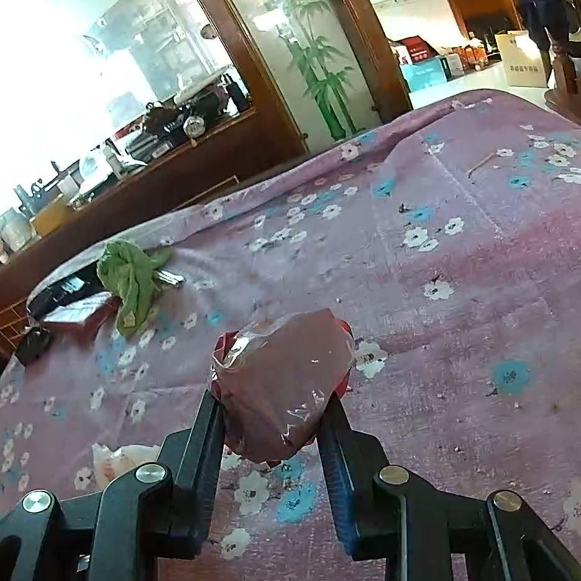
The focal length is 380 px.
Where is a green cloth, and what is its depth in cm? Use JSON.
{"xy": [127, 269], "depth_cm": 43.8}
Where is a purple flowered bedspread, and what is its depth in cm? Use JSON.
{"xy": [507, 412], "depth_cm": 16.5}
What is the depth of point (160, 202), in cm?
76.2
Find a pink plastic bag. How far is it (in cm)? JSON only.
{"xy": [275, 373], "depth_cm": 11.1}
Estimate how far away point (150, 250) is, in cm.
55.1
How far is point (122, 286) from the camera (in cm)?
42.8
